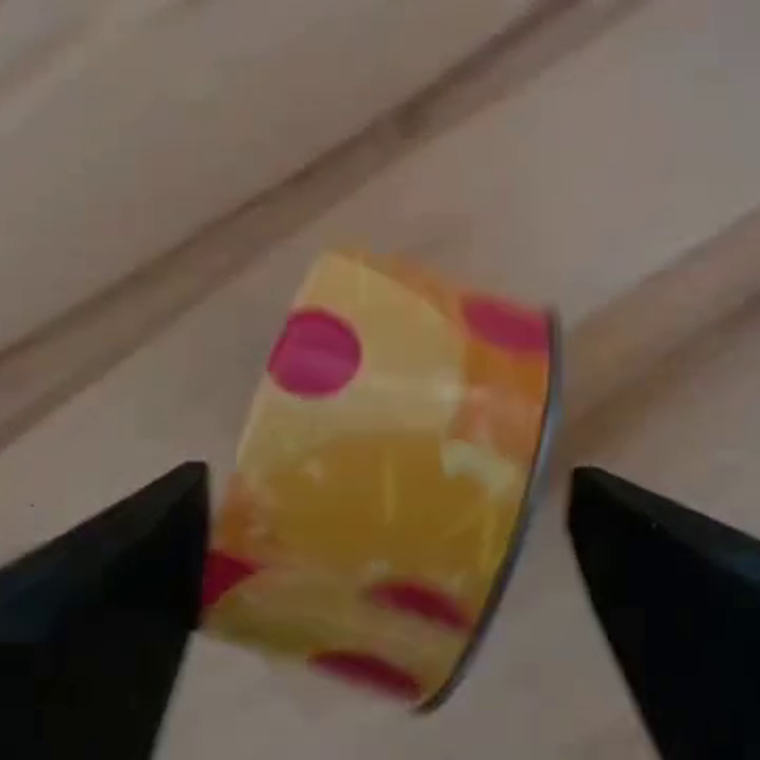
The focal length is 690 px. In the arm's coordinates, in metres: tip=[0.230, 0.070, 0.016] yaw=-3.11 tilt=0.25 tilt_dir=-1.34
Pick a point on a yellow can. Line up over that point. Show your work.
Yellow can: at (385, 503)
Going straight down, the gripper lands at: (406, 506)
Gap right in the image: about -0.003 m
Gap up in the image: about 0.008 m
Image right, in the arm's axes = (cos(yaw), sin(yaw)) = (cos(-3.11), sin(-3.11)) = (-1.000, -0.032)
Image up, in the arm's axes = (-sin(yaw), cos(yaw)) = (0.032, -1.000)
Move = gap right * image right + gap up * image up = -0.003 * (-1.000, -0.032) + 0.008 * (0.032, -1.000) = (0.003, -0.008) m
Goal = tip + move = (0.230, 0.070) + (0.003, -0.008) = (0.233, 0.062) m
Length of the move = sqrt(0.003^2 + (-0.008)^2) = 0.009 m
Already lined up (within 0.02 m)? 0.009 < 0.02, so yes
